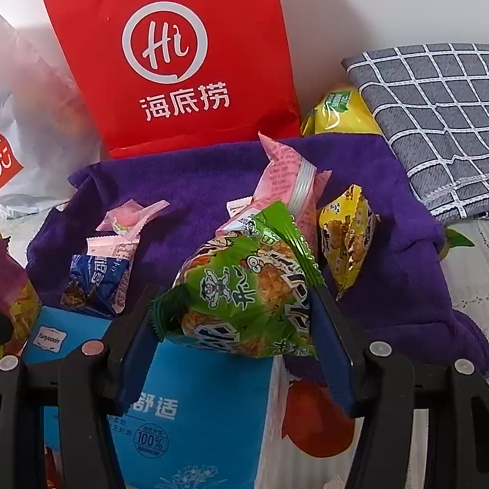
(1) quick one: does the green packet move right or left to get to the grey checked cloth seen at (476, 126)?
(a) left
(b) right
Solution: (b) right
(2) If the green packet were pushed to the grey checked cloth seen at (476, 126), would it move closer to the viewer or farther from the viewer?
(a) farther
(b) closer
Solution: (a) farther
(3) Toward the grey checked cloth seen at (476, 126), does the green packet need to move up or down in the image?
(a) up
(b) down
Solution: (a) up
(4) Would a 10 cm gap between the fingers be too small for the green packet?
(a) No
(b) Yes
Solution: (a) No
